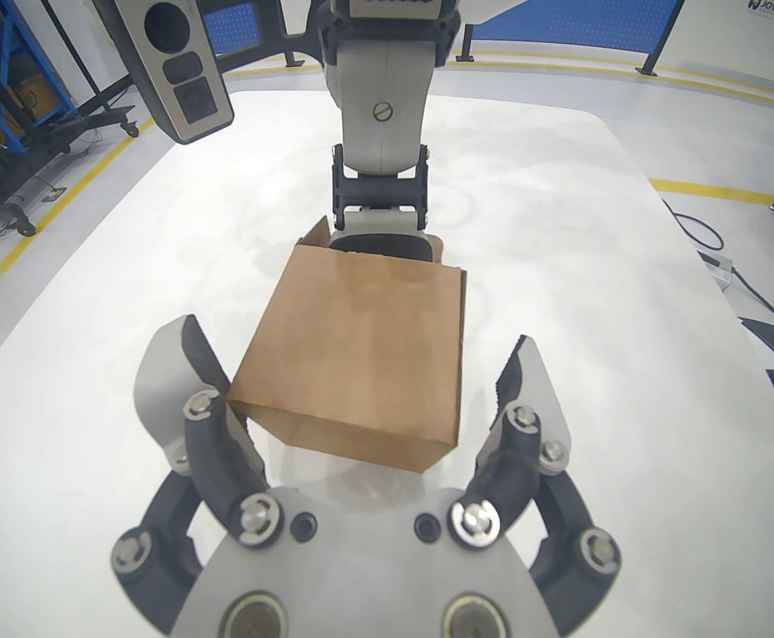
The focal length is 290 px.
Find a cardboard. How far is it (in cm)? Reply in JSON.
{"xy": [351, 366], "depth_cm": 10.1}
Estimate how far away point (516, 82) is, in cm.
199.2
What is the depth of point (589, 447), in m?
0.164
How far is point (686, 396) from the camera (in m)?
0.179
